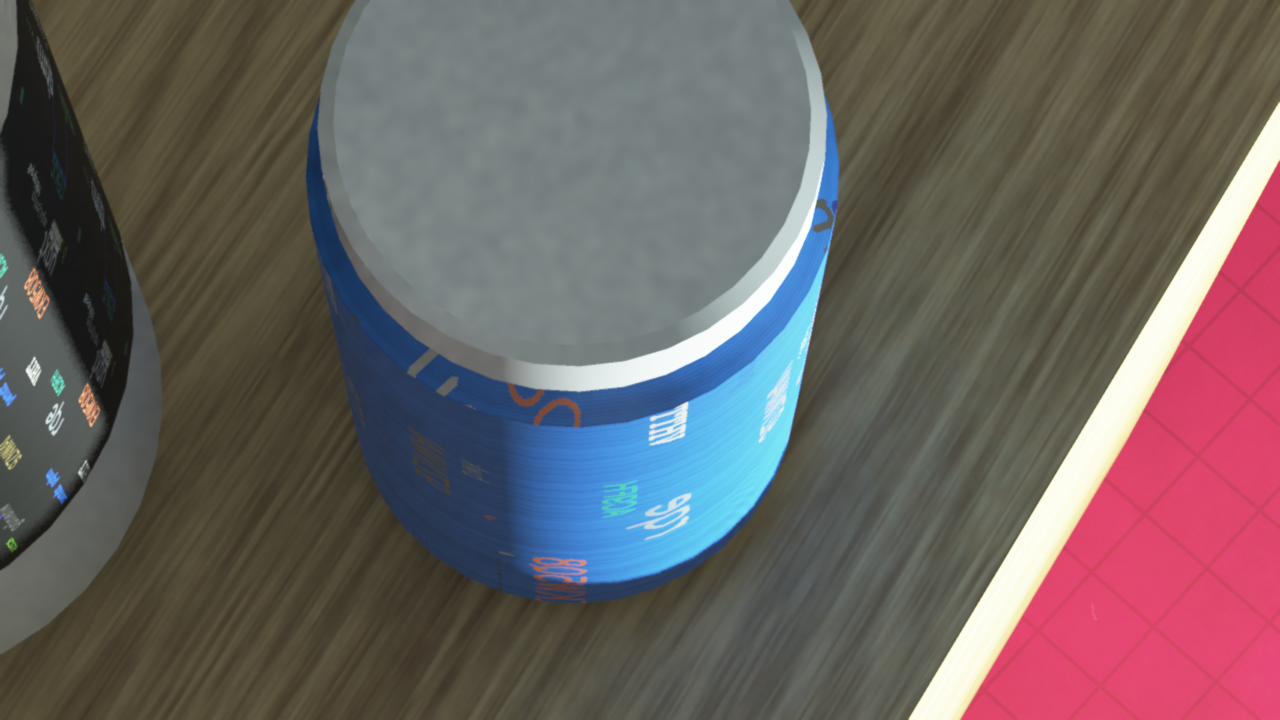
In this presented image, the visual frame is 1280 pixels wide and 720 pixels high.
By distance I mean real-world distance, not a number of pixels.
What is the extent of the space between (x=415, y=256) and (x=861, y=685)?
14.4cm

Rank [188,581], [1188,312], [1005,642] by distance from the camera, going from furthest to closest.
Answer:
[1005,642] > [1188,312] > [188,581]

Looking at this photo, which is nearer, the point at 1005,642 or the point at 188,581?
the point at 188,581

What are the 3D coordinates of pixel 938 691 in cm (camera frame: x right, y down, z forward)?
(5.1, 5.6, 64.5)

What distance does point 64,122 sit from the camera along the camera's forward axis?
1.538 feet

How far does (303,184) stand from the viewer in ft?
1.93

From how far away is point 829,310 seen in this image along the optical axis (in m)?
0.58

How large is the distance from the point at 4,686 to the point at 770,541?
0.382 ft

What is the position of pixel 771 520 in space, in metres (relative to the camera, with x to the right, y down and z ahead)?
(0.020, 0.024, 0.573)

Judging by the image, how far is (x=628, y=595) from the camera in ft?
1.85

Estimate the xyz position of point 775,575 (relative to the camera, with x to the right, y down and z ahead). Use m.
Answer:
(0.020, 0.032, 0.571)

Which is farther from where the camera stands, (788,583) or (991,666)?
(991,666)

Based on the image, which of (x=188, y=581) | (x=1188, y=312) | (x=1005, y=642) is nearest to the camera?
(x=188, y=581)

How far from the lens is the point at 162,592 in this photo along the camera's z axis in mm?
569

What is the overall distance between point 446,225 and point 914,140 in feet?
0.51

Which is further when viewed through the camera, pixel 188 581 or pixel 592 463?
pixel 188 581

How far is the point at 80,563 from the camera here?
0.56 meters

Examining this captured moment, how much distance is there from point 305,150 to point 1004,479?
0.392 feet

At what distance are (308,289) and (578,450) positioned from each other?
0.12m

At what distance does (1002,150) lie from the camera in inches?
23.23

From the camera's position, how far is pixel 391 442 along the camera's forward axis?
51.5cm

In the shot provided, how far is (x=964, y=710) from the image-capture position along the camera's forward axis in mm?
1107
